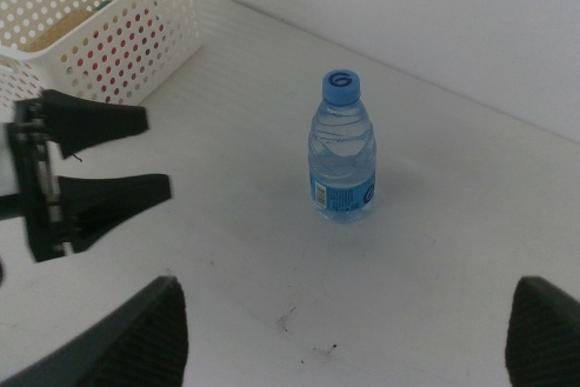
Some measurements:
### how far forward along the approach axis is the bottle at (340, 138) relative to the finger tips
339 millimetres

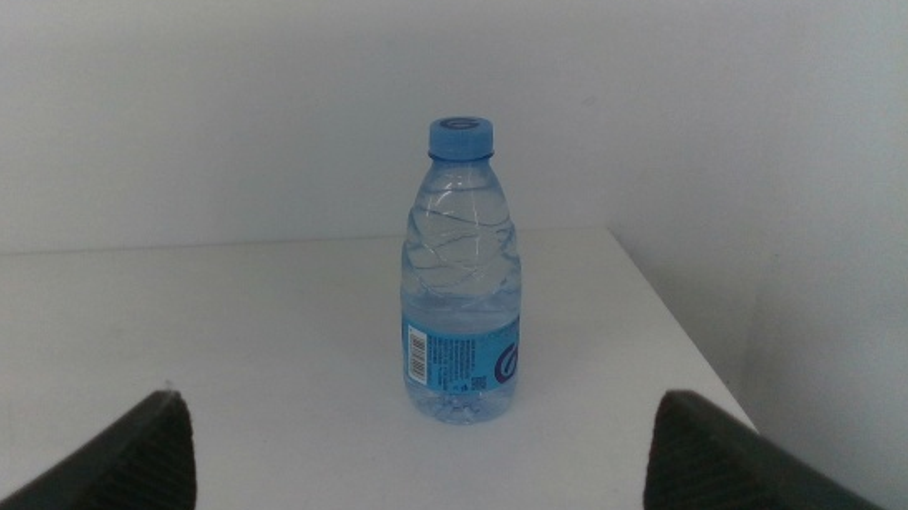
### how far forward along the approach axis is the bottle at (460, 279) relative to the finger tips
260 millimetres

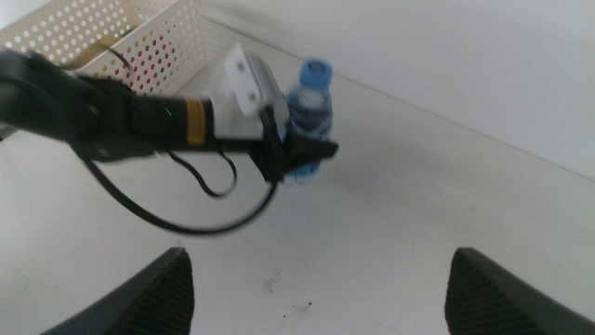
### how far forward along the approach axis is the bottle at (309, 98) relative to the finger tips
335 millimetres

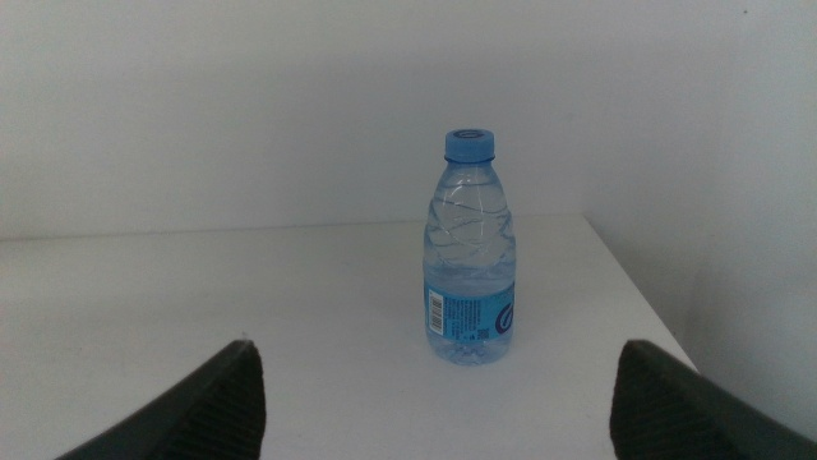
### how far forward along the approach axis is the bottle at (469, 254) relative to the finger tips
260 millimetres

